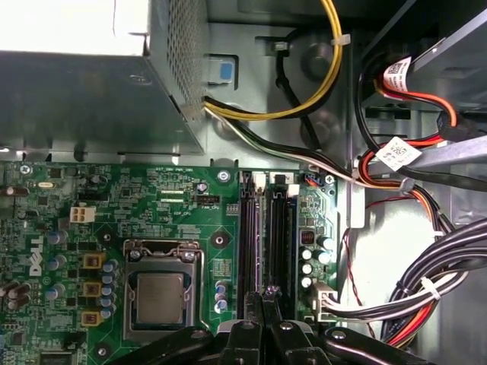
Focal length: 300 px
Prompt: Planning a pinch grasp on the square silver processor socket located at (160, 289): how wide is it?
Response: ~3.1cm

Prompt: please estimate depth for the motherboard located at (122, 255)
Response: ~19.8cm

